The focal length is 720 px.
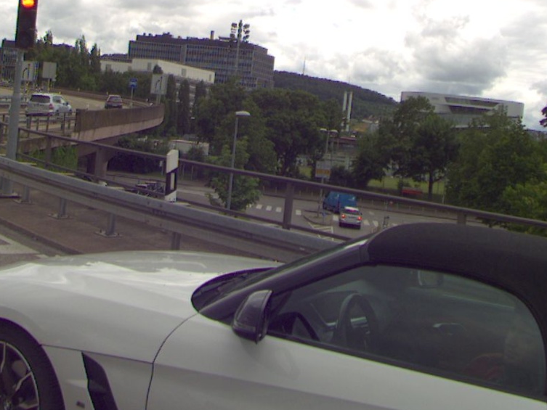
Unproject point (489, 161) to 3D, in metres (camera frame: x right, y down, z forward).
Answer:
(16.02, -3.26, 55.24)

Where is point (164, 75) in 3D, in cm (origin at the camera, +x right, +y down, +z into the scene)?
(-1117, -1273, 7155)

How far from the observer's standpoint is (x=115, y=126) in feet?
137

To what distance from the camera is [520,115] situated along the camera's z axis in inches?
2134

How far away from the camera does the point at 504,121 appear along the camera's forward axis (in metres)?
61.1

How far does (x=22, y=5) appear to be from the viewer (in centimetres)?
1104

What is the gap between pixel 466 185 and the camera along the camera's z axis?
62843 millimetres

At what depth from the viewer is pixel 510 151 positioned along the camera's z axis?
54065mm

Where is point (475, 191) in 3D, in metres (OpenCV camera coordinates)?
(14.57, -1.09, 53.82)

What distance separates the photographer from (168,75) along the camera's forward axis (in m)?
71.6

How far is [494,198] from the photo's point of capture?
53611 mm

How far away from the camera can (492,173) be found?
174 ft
